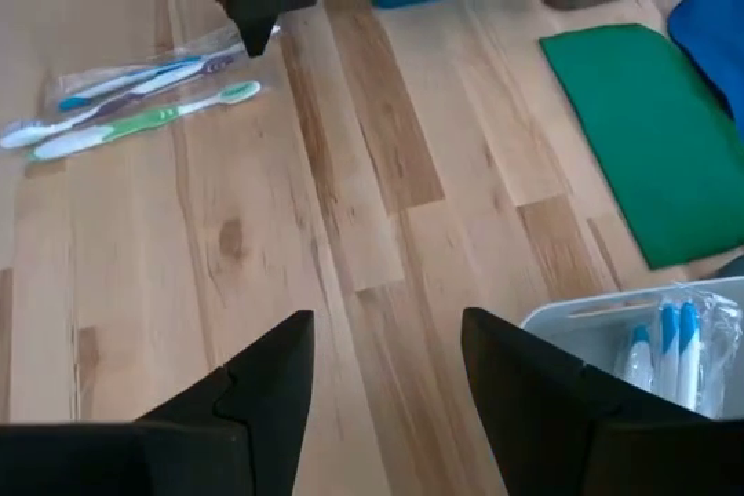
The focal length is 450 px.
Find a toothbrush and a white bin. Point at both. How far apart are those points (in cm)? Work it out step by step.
Toothbrush: pixel (79, 139), depth ≈ 34.3 cm
White bin: pixel (597, 339), depth ≈ 27.0 cm
Offset across the image ≈ 38.8 cm
Depth offset = 34.3 - 27.0 = 7.3 cm
Total distance = √(offset across the image² + depth offset²) = √(38.8² + 7.3²) = 39.5 cm
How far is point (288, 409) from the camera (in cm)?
7.8
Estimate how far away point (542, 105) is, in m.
0.339
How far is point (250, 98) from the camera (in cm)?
35.3
